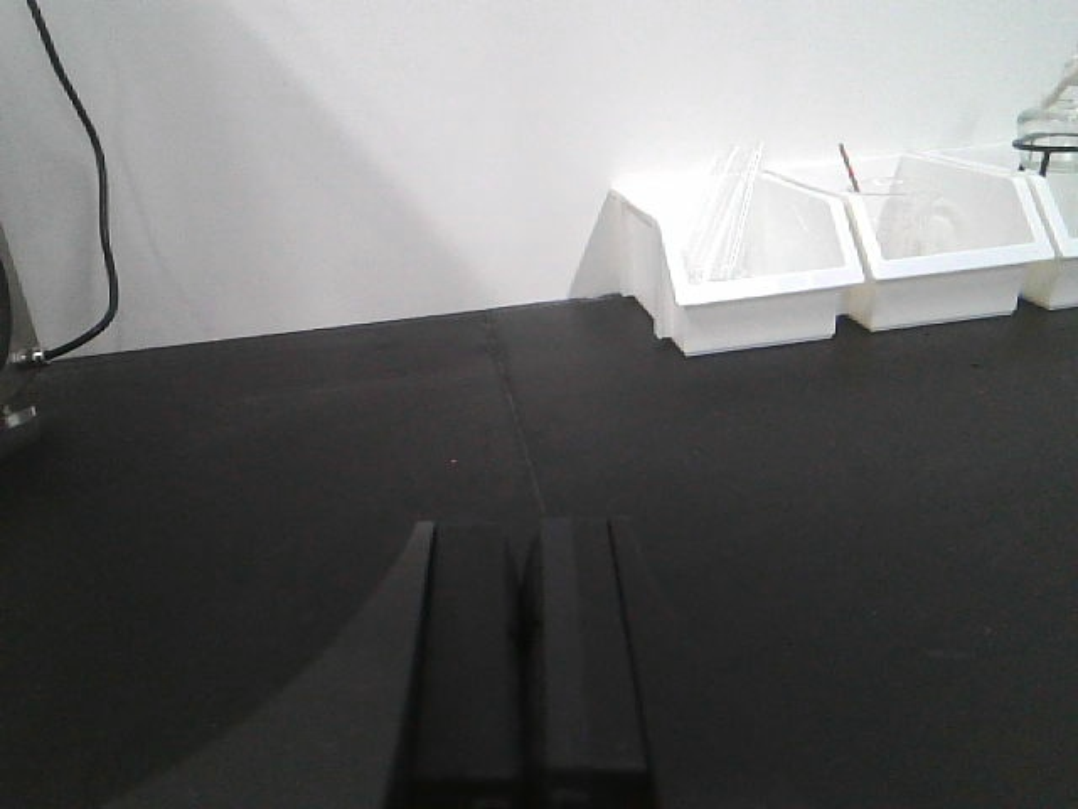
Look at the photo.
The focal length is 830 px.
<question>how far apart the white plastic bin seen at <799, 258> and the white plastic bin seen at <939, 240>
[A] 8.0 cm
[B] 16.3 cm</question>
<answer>B</answer>
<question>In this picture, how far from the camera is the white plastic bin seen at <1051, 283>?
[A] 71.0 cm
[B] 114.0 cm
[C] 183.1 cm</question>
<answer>A</answer>
